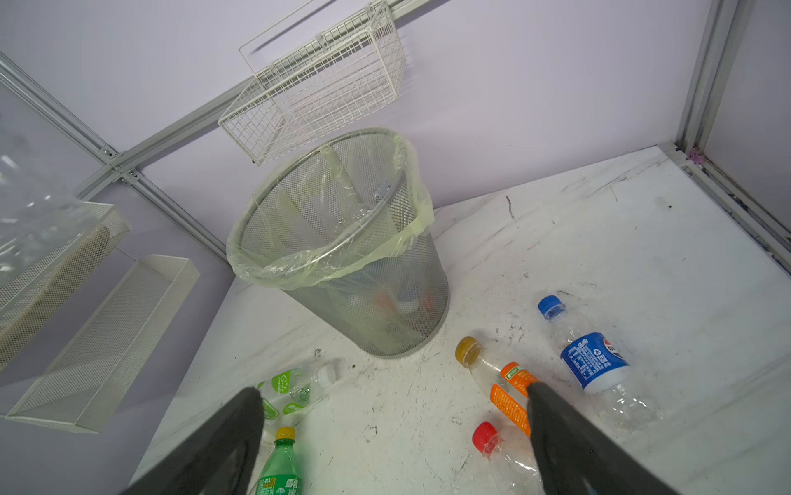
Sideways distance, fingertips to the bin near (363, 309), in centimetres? 3.3 centimetres left
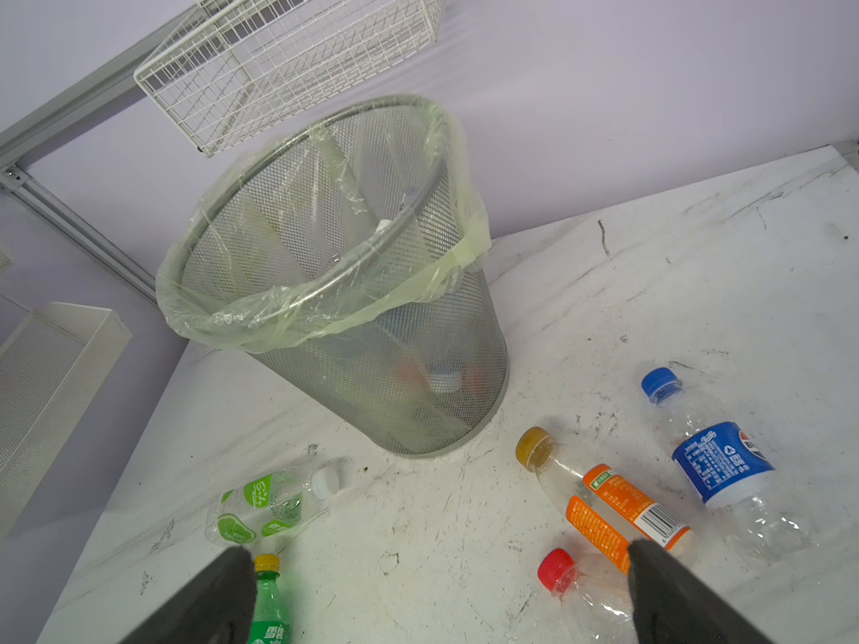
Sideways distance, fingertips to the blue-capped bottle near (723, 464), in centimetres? 22.2 centimetres right
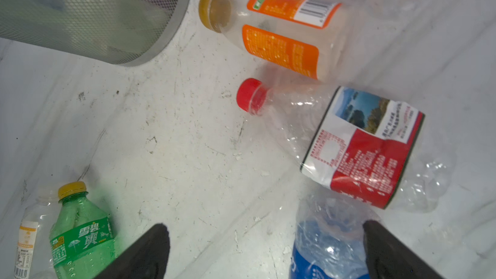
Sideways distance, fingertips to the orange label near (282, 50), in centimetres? 1.8 centimetres right
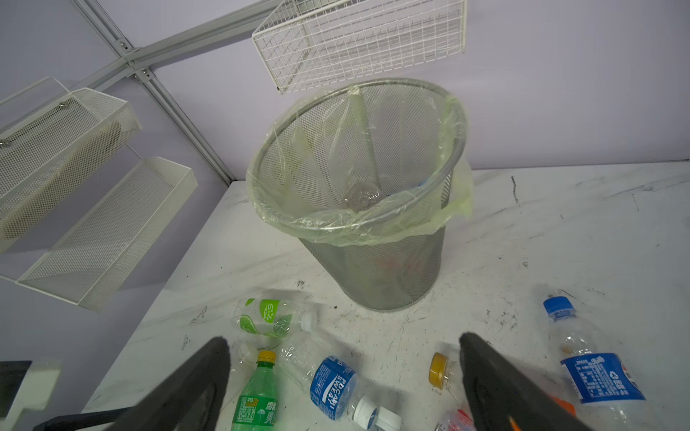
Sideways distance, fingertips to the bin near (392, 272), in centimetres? 6.9 centimetres right
